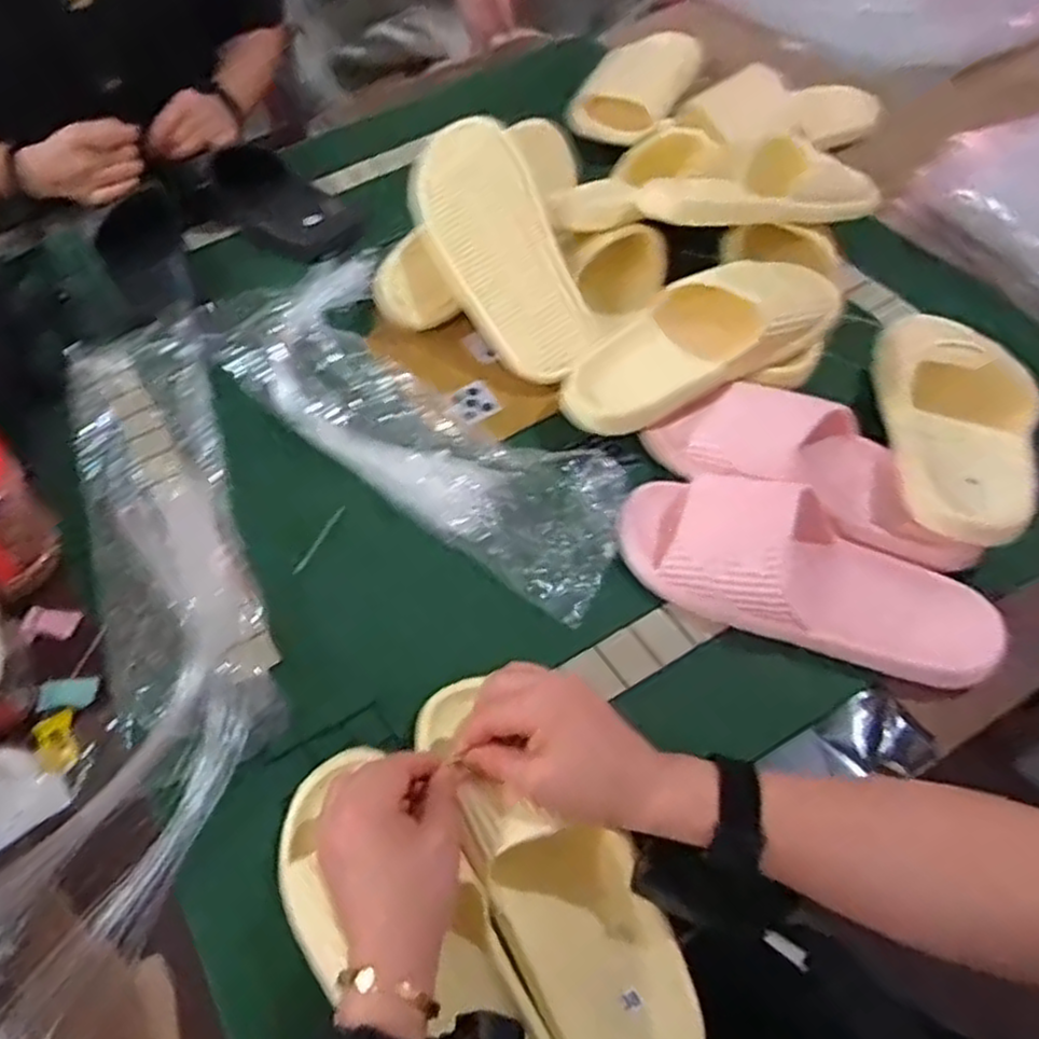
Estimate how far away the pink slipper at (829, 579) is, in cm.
56.2
